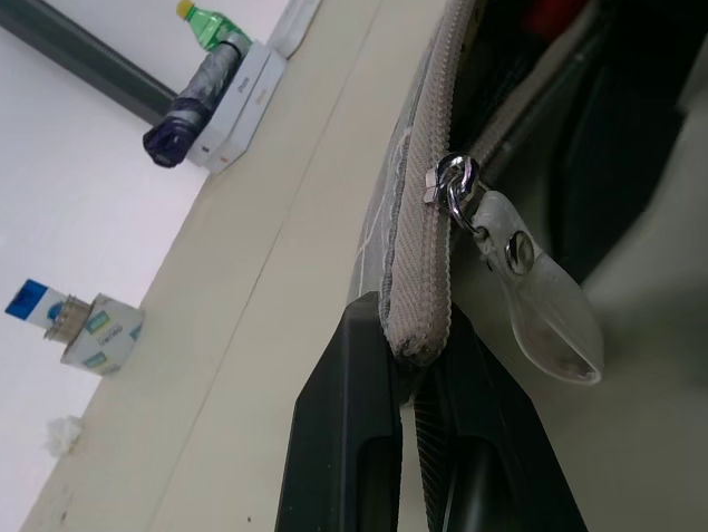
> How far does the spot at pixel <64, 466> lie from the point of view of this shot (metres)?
0.495 meters
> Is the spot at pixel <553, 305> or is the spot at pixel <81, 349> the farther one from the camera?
The spot at pixel <81, 349>
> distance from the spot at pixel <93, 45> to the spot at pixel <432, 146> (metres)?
0.922 meters
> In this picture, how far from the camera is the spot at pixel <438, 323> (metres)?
0.065 meters
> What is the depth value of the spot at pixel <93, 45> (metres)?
0.773 meters
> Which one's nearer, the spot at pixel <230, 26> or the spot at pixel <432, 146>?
The spot at pixel <432, 146>
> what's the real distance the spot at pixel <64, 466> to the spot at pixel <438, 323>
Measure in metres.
0.592 meters
